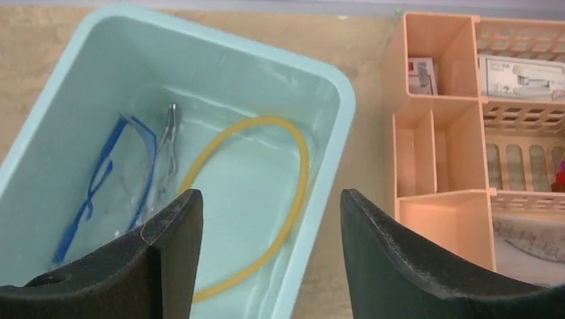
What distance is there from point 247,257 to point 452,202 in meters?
0.193

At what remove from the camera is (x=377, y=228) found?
0.343 ft

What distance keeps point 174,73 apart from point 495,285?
35.6 cm

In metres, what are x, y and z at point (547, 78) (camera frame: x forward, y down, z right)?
(0.429, -0.080, 0.262)

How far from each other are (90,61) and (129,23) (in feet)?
0.137

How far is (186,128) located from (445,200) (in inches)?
10.14

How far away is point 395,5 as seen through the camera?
0.497 m

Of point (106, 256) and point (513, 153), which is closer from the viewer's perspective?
point (106, 256)

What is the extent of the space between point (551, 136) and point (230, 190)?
33.2cm

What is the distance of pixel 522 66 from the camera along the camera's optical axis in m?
0.432

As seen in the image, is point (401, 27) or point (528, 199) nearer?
point (528, 199)

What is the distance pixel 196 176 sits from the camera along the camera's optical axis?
1.420 ft

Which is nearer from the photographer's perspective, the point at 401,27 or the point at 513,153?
the point at 401,27

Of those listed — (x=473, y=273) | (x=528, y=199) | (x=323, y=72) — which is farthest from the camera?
(x=528, y=199)

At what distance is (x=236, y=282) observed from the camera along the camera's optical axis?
0.406m

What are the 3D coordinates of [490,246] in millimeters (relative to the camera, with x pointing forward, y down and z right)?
(336, 67, 160)

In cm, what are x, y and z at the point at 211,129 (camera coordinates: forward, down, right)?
(44.4, -3.1, -7.2)

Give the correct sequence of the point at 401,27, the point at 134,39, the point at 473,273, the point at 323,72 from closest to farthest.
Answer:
the point at 473,273, the point at 323,72, the point at 134,39, the point at 401,27

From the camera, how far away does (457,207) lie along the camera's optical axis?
401 millimetres

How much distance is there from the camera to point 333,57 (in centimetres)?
47.7

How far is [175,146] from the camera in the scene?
0.440 meters

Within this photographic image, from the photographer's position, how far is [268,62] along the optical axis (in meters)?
0.315

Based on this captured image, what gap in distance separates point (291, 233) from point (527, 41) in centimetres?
29.5
